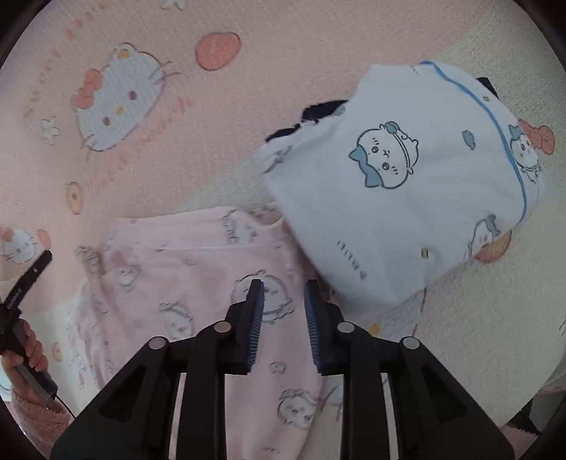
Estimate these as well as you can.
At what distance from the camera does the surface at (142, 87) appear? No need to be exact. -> About 9 inches.
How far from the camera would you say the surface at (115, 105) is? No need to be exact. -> Around 9 inches.
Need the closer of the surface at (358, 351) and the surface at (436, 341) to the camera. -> The closer one is the surface at (358, 351).
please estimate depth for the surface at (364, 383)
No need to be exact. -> Approximately 2 inches.
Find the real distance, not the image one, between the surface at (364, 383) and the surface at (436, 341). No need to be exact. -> It comes to 7 inches.
